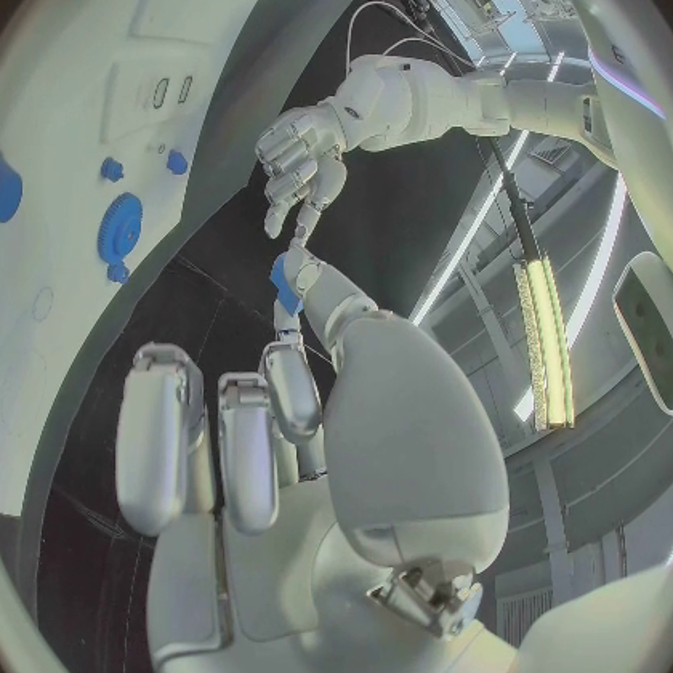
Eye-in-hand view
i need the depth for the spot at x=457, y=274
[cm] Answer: Roughly 285.5cm
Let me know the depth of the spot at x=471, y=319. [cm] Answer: Roughly 261.0cm
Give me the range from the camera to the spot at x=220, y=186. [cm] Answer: Roughly 40.8cm
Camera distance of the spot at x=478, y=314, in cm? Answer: Roughly 254.4cm
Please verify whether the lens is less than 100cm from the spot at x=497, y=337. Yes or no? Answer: No
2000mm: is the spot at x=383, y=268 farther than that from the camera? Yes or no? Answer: No
